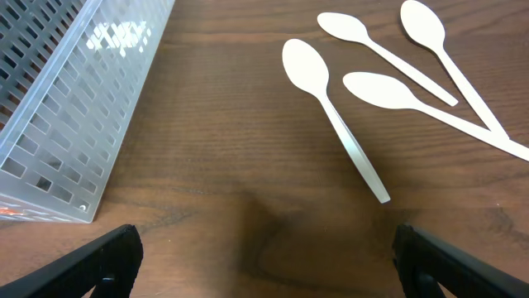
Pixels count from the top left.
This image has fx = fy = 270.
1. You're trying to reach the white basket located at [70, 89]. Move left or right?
Left, I think.
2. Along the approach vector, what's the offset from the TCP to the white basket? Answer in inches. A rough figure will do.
About 4 in.
